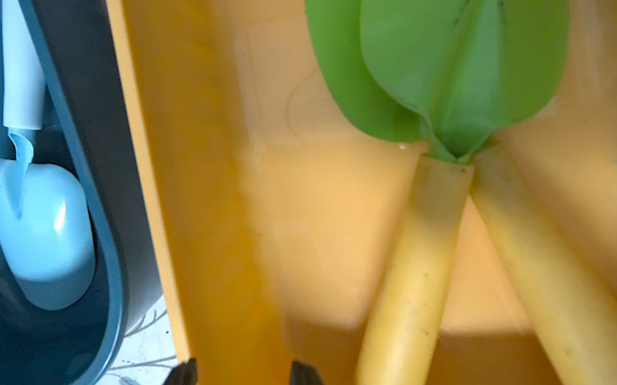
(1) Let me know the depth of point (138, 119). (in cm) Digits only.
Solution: 11.0
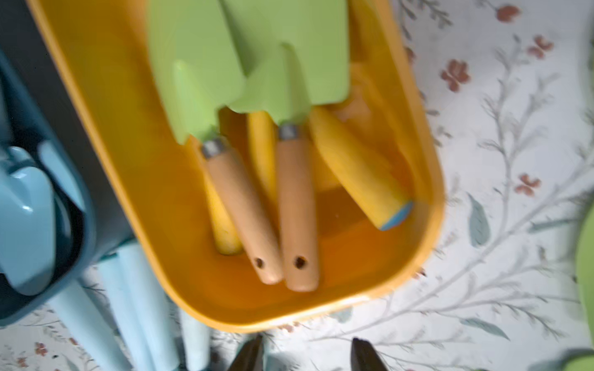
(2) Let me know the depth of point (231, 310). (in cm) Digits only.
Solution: 16.6
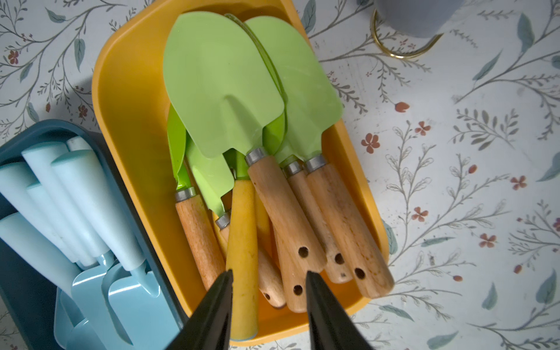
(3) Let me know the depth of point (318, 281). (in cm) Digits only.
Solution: 8.6
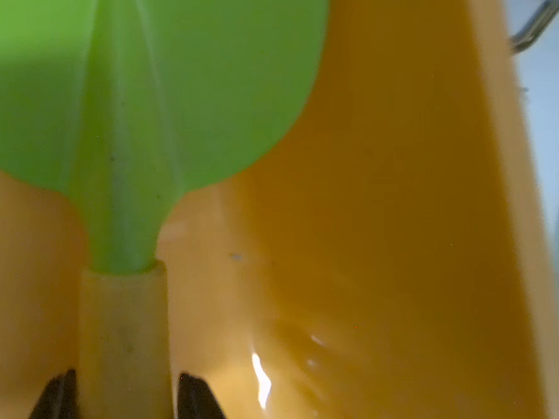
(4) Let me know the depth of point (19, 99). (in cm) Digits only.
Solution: 6.0
